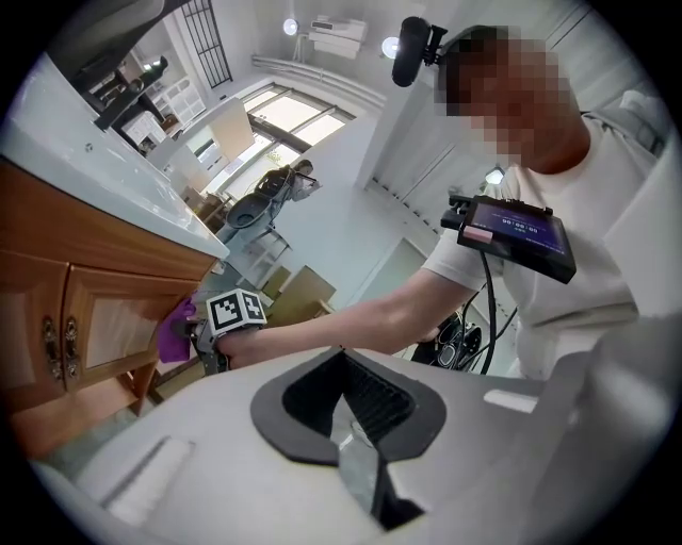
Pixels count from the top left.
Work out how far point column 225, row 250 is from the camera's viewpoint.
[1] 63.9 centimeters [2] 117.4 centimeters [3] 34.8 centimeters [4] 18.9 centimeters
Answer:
3
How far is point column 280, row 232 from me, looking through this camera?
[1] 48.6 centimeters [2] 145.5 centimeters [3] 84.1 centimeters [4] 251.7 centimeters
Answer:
4
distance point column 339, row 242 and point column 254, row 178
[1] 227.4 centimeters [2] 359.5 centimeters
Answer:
1
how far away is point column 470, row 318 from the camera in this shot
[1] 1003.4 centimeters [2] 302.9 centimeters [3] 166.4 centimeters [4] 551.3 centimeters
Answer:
2
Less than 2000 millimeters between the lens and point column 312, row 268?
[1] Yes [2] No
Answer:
2
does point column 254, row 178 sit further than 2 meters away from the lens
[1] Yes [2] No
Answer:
1
